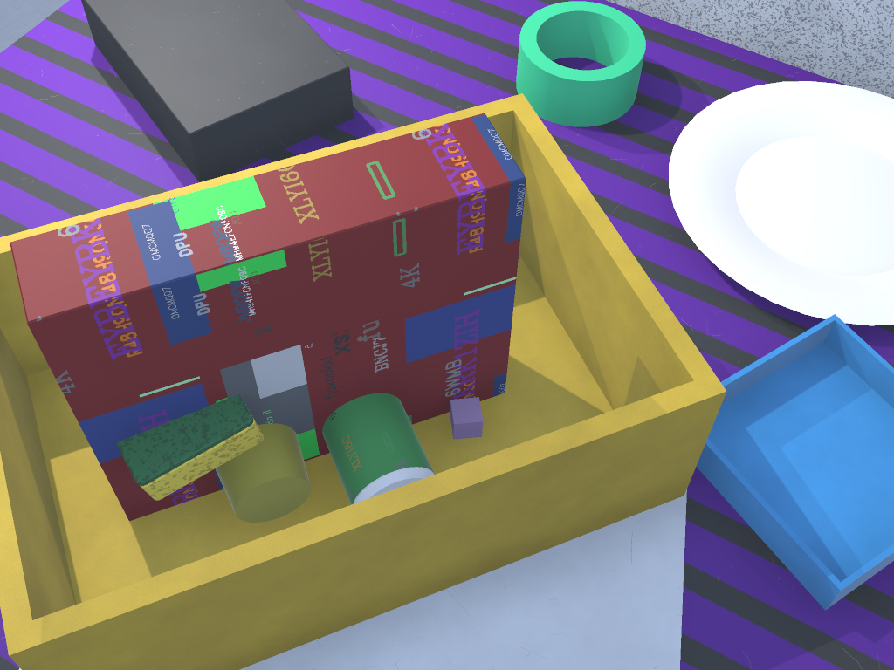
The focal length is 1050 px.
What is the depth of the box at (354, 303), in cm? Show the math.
Real size ≈ 25.3 cm
Opposite edges: (58, 384), (518, 259)
Apparent size = √((518 - 58)² + (384 - 259)²) = 477 px
Depth = focal length · real size / apparent size = 1050 · 25.3 / 477 = 55.7 cm
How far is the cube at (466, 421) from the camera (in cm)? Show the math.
Real size ≈ 2.5 cm
Opposite edges: (464, 399), (468, 437)
Apparent size = √((468 - 464)² + (437 - 399)²) = 38 px
Depth = focal length · real size / apparent size = 1050 · 2.5 / 38 = 69.1 cm
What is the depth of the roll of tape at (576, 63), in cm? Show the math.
Real size ≈ 9.8 cm
Opposite edges: (519, 54), (640, 74)
Apparent size = √((640 - 519)² + (74 - 54)²) = 123 px
Depth = focal length · real size / apparent size = 1050 · 9.8 / 123 = 83.7 cm
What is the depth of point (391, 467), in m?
0.611
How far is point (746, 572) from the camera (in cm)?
63.6
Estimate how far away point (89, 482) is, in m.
0.662
